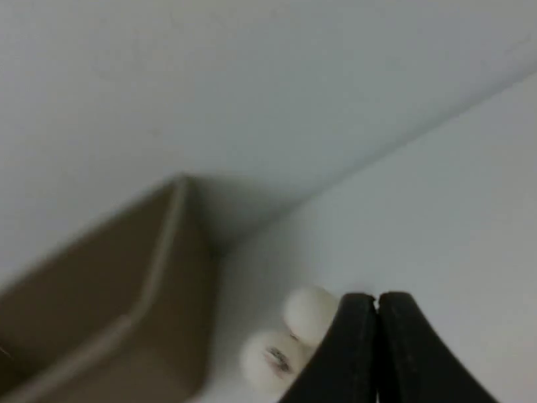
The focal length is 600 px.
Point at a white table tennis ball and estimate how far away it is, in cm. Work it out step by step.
Location: (312, 303)
Edges: (295, 336), (321, 287)
Apparent size = sqrt((321 - 295)**2 + (336 - 287)**2) = 55 px
Actual size ~ 3.8 cm
Depth = focal length * actual size / apparent size = 600 * 3.8 / 55 = 41.5 cm
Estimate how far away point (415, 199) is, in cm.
52.2
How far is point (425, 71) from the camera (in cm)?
57.7
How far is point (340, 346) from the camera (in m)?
0.093
